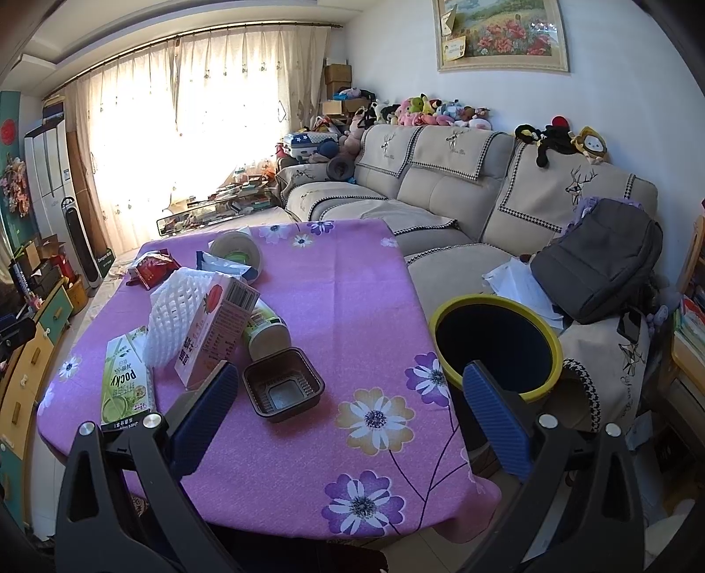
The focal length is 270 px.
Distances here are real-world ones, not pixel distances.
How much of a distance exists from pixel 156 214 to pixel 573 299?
337.1 centimetres

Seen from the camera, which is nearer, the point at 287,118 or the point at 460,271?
the point at 460,271

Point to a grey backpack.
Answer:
(604, 260)

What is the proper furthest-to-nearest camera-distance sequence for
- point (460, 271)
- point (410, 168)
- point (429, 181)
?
point (410, 168), point (429, 181), point (460, 271)

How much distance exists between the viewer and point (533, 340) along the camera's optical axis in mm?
400

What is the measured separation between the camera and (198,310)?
0.260m

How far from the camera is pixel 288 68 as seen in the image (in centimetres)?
217.3

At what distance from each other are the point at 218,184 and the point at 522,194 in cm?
284.8

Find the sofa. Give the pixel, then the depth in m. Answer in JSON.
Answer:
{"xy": [441, 185], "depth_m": 1.424}

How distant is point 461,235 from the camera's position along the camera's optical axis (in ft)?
4.137

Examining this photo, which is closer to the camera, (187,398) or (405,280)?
(187,398)

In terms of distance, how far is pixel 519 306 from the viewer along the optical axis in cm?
42.6

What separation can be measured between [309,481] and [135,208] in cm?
319.4

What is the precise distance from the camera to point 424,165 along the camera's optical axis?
5.050 ft

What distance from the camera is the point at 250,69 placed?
6.598 feet

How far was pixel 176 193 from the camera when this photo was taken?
2.375 m

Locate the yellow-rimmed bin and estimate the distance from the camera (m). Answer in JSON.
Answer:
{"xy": [498, 346], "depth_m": 0.476}

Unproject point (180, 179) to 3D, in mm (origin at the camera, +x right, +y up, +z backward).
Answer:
(-1811, 1168, -2319)

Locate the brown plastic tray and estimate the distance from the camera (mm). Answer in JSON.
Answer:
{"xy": [283, 382], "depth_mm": 260}

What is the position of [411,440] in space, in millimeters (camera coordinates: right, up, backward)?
(56, -138, -214)

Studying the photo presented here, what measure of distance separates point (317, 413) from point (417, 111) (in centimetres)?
209.7
